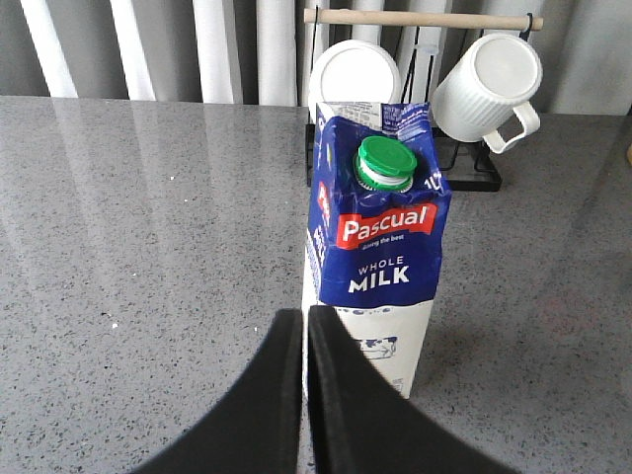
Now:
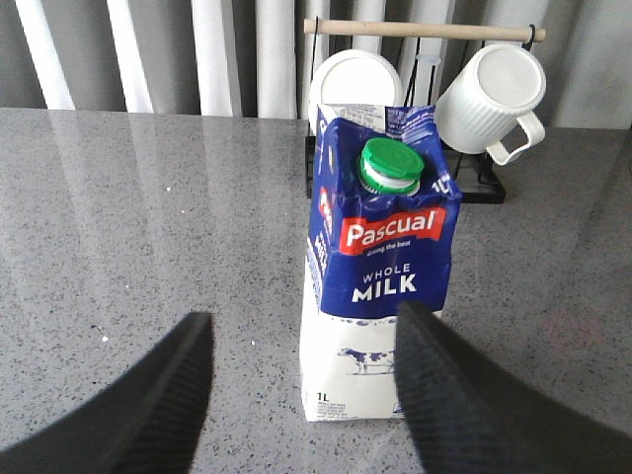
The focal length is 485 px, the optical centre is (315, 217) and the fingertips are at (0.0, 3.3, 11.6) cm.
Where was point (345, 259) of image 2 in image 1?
[341, 252]
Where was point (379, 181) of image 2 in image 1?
[375, 178]
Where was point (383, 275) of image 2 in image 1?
[378, 267]
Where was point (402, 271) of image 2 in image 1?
[395, 263]
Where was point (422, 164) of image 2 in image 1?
[415, 162]
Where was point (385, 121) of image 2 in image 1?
[381, 119]
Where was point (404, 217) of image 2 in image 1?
[397, 213]
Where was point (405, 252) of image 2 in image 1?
[398, 245]
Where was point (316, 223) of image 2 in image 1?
[315, 216]
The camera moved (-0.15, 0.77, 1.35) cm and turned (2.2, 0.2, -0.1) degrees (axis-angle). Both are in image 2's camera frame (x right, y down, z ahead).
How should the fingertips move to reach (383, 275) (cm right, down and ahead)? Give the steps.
Same point in image 1: (378, 267)
Lens distortion: small
With the camera's turn undone = (378, 267) rotated by (-2.2, -0.2, 0.1) degrees = (376, 286)
Shift in y = 286 − 275 = 11 px
Pixels from centre = 286 − 217 = 69 px
Depth = (focal length × move down − pixels from centre × move ahead) / shift = (485 × 0.77 − 69 × 1.35) / 11 = (373.45 − 93.15) / 11 = 280.3 / 11 = 25.5 cm
Right of the camera = (x − centre x) × depth / focal length = (383 − 315) × 25.5 / 485 = 3.6 cm
Down from the camera = (y − centre y) × depth / focal length = (275 − 217) × 25.5 / 485 = 3.0 cm
Offset = (right, down, depth) − fingertips = (3.6, 3.0, 25.5) − (0.0, 3.3, 11.6) = (3.6, -0.3, 13.9) cm
Between the fingers? no
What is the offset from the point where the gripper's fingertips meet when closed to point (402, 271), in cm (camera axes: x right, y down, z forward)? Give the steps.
Same point in image 1: (395, 263)
Lens distortion: small
With the camera's turn undone = (395, 263) rotated by (-2.2, -0.2, 0.1) degrees = (394, 282)
Shift in y = 282 − 271 = 11 px
Pixels from centre = 282 − 217 = 65 px
Depth = (focal length × move down − pixels from centre × move ahead) / shift = (485 × 0.77 − 65 × 1.35) / 11 = (373.45 − 87.75) / 11 = 285.7 / 11 = 26.0 cm
Right of the camera = (x − centre x) × depth / focal length = (402 − 315) × 26.0 / 485 = 4.7 cm
Down from the camera = (y − centre y) × depth / focal length = (271 − 217) × 26.0 / 485 = 2.9 cm
Offset = (right, down, depth) − fingertips = (4.7, 2.9, 26.0) − (0.0, 3.3, 11.6) = (4.7, -0.4, 14.4) cm
Between the fingers? no
